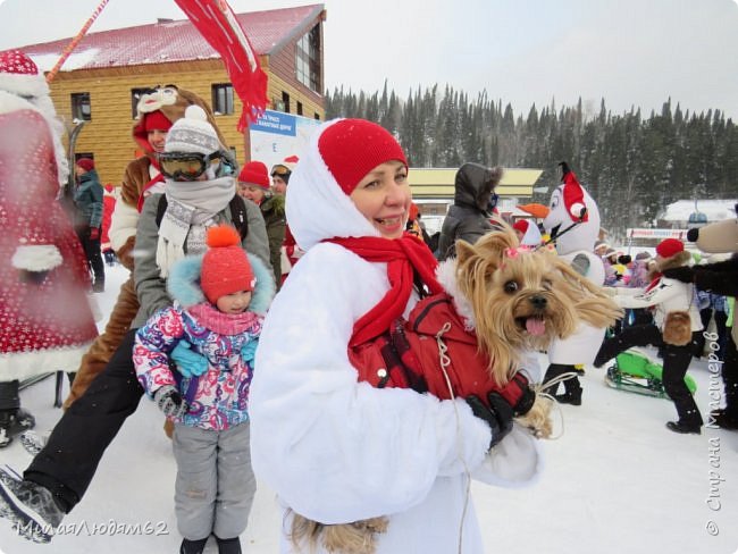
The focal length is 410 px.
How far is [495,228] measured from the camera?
142cm

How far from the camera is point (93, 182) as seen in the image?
6.89 meters

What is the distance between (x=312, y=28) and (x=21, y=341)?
22.1 meters

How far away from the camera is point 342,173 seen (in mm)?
1163

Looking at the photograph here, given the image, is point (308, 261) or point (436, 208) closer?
point (308, 261)

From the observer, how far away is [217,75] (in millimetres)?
15695

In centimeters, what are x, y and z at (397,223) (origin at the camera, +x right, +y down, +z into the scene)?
(9, -16, 124)

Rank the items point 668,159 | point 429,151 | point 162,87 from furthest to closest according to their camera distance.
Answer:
point 429,151 → point 668,159 → point 162,87

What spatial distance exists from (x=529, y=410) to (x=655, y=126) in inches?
2380

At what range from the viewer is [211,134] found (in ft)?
8.09

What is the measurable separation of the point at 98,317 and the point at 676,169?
5115 cm

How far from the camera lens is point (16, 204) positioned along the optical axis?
273cm

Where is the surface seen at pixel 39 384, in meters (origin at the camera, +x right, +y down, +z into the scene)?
(-3.14, 1.02, 3.95)

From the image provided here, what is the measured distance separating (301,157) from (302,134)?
1024cm

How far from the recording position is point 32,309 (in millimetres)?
2834

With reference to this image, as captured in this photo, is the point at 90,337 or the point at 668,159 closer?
the point at 90,337

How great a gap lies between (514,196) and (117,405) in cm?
3965

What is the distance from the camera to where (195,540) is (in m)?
2.20

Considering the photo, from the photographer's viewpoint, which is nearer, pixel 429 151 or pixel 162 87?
pixel 162 87

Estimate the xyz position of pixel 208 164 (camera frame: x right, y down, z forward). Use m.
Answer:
(-0.95, -0.67, 2.45)

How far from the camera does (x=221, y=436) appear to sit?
2232 mm

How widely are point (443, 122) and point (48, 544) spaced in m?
76.4

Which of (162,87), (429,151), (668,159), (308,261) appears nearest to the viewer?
(308,261)
